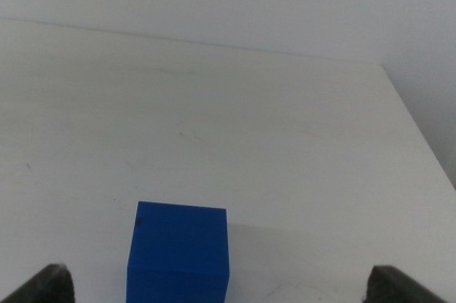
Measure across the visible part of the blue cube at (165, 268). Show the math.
True size ≈ 4.7 cm
Edges: (128, 266), (228, 273)
Size in the image = √((228 − 128)² + (273 − 266)²) = 100 px
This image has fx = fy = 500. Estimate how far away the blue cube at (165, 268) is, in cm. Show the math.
Depth = focal length × true size ÷ size in the image = 500 × 4.7 ÷ 100 = 23.5 cm
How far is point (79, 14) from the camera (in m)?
0.613
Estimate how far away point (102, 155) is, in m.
0.402
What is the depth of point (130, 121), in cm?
45.0
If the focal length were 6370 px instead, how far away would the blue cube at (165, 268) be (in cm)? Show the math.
Depth = focal length × true size ÷ size in the image = 6370 × 4.7 ÷ 100 = 299.4 cm
